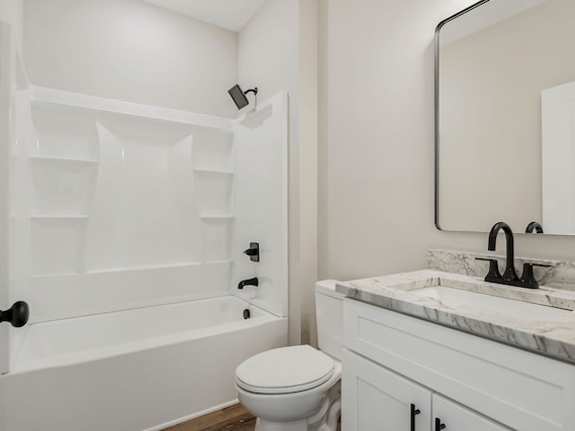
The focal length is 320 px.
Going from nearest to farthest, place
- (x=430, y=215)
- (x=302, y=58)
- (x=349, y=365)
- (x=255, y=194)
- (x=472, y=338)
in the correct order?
(x=472, y=338) < (x=349, y=365) < (x=430, y=215) < (x=302, y=58) < (x=255, y=194)

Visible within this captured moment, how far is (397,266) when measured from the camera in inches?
67.0

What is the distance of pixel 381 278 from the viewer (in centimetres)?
128

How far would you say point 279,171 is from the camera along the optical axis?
87.2 inches

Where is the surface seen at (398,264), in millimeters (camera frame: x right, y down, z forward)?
(582, 261, 1698)

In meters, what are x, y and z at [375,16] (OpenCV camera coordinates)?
(0.49, -1.11, 1.80)

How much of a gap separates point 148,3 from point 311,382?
9.50 feet

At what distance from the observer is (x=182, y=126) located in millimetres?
2618

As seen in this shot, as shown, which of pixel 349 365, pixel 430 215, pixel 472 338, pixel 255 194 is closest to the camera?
pixel 472 338

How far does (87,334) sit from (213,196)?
139 cm

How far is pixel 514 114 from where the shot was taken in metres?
1.27

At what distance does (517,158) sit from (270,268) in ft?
5.27

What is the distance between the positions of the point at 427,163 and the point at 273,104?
1180 millimetres

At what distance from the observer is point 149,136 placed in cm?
252

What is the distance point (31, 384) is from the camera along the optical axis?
57.6 inches

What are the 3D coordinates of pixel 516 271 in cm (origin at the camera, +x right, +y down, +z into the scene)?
(87, 21, 123)

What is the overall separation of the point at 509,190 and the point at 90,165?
2533 millimetres

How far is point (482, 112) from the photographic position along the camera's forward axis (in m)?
1.36

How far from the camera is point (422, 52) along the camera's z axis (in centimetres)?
157

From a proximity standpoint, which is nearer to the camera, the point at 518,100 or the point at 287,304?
the point at 518,100

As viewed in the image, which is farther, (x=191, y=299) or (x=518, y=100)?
(x=191, y=299)

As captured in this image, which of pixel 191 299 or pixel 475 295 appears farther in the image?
pixel 191 299

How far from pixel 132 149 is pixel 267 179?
1.08m
